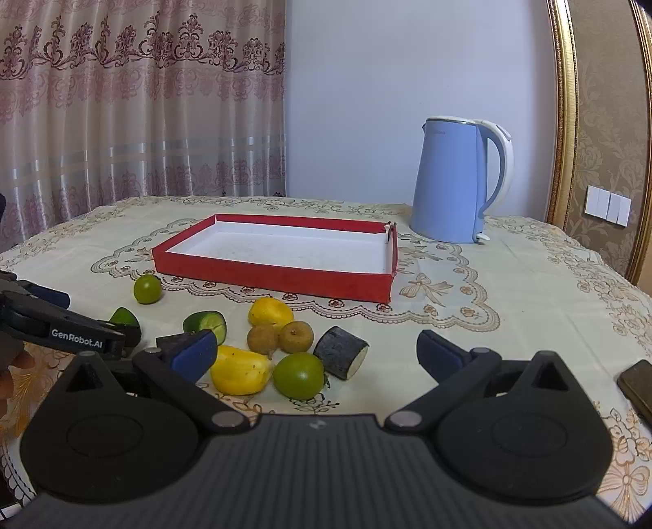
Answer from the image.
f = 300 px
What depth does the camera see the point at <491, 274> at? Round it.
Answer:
40 centimeters
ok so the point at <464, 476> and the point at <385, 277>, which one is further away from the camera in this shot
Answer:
the point at <385, 277>
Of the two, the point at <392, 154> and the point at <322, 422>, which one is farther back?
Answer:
the point at <392, 154>
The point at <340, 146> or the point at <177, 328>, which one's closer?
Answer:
the point at <177, 328>
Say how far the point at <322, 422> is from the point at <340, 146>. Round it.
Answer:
140 centimeters
